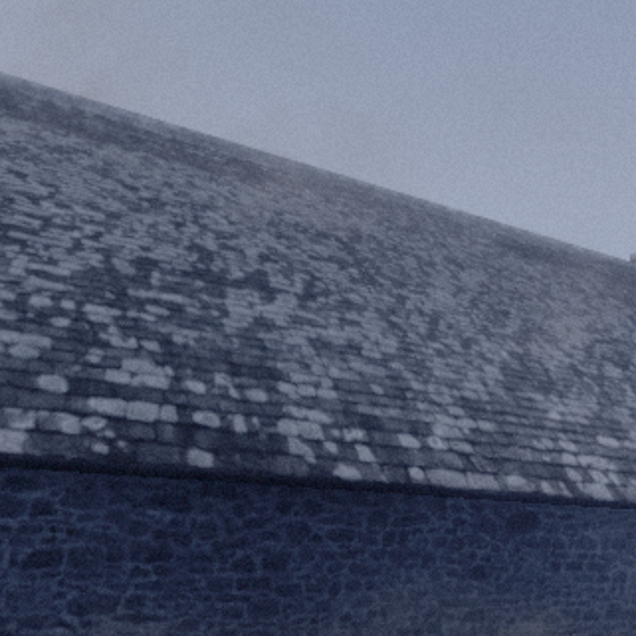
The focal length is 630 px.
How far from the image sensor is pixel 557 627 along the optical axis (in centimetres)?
1016

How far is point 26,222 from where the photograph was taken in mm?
9520

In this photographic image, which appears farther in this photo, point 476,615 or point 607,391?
point 607,391

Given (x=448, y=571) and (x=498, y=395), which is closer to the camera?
(x=448, y=571)

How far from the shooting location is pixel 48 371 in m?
7.39

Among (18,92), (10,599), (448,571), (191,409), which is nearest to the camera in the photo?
(10,599)

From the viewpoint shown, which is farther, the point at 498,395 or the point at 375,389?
the point at 498,395

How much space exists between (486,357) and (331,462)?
5045 millimetres

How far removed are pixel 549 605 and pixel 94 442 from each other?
772 centimetres

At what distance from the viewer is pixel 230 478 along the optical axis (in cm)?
747

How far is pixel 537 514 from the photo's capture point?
9982 mm

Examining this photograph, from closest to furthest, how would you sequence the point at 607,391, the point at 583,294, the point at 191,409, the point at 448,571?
the point at 191,409
the point at 448,571
the point at 607,391
the point at 583,294

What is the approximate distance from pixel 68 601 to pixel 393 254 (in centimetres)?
962

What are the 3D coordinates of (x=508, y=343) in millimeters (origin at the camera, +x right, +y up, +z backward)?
(3802, -581, -12995)

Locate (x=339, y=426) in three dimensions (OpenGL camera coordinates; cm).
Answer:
(30, -158, -892)

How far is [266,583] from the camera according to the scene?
784 centimetres

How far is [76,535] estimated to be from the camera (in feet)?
22.3

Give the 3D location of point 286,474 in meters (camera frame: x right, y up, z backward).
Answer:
(-0.41, -1.98, -7.78)

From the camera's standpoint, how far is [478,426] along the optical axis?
10.4 metres

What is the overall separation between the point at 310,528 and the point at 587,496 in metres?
4.88

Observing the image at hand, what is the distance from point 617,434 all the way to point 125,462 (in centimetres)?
943

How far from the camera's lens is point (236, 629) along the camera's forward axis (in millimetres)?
7647

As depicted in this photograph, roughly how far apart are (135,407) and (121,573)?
6.39ft
